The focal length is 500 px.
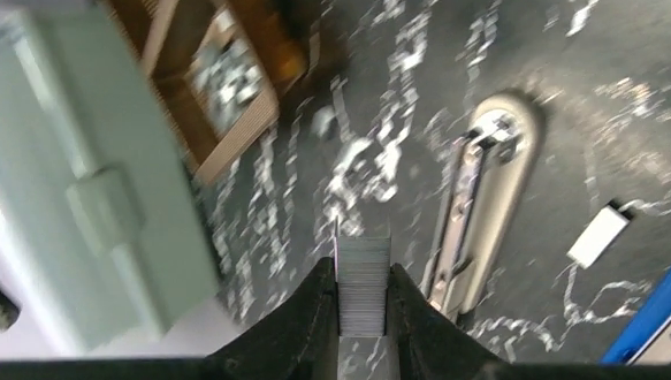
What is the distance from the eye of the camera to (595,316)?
0.25 meters

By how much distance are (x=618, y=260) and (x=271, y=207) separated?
0.34 meters

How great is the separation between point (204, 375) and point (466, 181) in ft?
0.75

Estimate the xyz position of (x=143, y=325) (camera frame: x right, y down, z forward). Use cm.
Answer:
(-25.4, 18.0, 67.2)

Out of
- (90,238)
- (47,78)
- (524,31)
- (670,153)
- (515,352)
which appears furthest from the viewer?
(90,238)

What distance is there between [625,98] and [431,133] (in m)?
0.12

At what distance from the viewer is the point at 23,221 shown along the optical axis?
0.55m

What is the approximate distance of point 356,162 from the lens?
0.37 metres

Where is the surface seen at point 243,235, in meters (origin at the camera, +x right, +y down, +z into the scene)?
(-0.107, 0.054, 0.598)

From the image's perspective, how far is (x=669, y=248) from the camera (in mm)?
210

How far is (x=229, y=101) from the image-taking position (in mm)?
455

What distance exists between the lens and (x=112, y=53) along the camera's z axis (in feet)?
1.82

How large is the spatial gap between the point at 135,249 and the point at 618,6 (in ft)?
1.89

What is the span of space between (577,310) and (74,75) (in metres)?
0.52

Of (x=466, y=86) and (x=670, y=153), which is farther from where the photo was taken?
(x=466, y=86)

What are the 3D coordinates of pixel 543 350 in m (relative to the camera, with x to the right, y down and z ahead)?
(0.129, 0.099, 0.293)

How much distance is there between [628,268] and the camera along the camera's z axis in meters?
0.23

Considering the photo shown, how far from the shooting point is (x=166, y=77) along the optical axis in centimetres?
49.3

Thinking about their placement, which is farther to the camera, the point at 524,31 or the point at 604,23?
the point at 524,31

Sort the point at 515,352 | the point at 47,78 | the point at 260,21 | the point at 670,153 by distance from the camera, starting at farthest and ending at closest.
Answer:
the point at 47,78 > the point at 260,21 > the point at 515,352 > the point at 670,153

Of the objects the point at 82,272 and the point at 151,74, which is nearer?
the point at 151,74

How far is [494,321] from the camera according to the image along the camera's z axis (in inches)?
12.54

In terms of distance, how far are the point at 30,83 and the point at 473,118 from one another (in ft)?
1.51
